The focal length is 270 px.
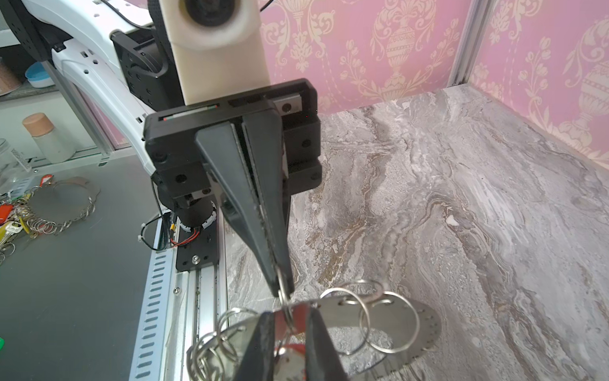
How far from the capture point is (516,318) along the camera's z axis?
1.241 feet

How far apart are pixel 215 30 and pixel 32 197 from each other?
2.425 ft

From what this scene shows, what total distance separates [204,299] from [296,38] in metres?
0.573

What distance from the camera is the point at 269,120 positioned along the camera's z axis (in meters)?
0.139

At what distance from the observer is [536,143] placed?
0.596 metres

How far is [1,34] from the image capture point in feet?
1.709

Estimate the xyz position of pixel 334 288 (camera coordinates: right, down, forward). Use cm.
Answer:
(4.3, 13.4, 41.5)

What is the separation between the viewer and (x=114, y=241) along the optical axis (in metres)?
0.490

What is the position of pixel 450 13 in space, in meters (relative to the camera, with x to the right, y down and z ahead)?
(0.379, -0.435, 0.700)

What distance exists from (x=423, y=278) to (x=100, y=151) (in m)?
0.786

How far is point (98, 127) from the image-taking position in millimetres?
638

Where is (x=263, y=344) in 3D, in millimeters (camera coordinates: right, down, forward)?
(-12, 41, 80)

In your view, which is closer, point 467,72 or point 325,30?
point 325,30

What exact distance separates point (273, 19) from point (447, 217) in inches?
21.19

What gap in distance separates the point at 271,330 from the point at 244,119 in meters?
0.093

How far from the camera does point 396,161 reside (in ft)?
1.915

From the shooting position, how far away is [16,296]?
0.428 meters

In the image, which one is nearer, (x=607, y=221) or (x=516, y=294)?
(x=516, y=294)

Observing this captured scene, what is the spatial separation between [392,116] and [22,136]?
0.963m

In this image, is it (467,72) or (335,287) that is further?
(467,72)

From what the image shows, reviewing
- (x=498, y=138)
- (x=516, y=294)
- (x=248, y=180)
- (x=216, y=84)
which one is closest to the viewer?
(x=248, y=180)

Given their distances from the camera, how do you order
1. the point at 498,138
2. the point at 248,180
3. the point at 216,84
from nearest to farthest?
the point at 248,180
the point at 216,84
the point at 498,138

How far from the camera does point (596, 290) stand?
0.397m
